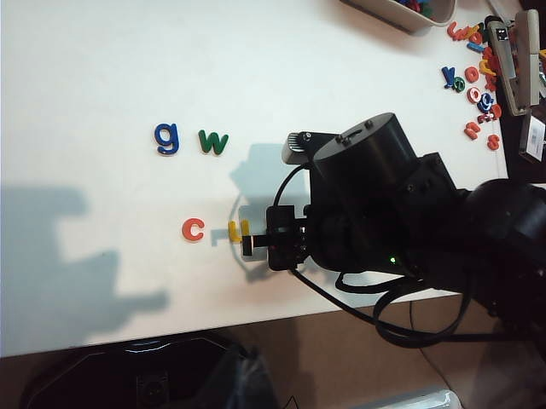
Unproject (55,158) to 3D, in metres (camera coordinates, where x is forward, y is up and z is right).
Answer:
(0.365, 0.044, -0.211)

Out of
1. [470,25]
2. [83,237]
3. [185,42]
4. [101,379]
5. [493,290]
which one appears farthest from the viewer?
[101,379]

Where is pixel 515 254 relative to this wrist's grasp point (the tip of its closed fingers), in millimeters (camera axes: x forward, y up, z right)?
(93, 14, 123)

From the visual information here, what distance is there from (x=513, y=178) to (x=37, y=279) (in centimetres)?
65.7

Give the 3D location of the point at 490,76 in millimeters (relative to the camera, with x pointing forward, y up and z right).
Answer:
(626, 208, 337)

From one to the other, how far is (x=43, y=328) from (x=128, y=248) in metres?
0.098

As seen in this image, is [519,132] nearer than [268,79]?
No

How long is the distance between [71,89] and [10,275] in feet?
0.593

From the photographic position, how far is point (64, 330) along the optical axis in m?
0.351

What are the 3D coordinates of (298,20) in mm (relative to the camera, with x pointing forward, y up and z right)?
(493, 235, 23)

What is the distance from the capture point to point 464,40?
61.6 cm

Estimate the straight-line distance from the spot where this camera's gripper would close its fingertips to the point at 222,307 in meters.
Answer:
0.328

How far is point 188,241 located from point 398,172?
24.5cm

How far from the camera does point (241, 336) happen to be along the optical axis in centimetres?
104.9

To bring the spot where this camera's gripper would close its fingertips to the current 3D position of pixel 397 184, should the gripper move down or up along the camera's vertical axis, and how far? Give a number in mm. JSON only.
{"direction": "up", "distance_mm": 51}

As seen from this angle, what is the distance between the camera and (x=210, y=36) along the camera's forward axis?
0.443 metres

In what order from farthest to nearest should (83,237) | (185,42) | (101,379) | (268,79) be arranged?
(101,379), (268,79), (185,42), (83,237)

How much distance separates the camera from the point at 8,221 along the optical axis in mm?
344

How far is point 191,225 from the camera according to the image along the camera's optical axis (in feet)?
1.337

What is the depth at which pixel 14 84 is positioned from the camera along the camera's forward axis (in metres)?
0.359

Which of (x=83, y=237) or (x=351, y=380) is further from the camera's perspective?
(x=351, y=380)

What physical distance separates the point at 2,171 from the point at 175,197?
152mm

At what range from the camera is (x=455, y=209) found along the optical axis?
243 millimetres

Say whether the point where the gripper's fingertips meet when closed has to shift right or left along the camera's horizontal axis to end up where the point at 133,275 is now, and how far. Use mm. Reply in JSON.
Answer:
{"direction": "left", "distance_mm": 134}

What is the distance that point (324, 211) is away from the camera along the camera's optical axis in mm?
335

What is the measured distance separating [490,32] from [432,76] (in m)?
0.158

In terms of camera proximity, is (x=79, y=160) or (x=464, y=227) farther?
(x=79, y=160)
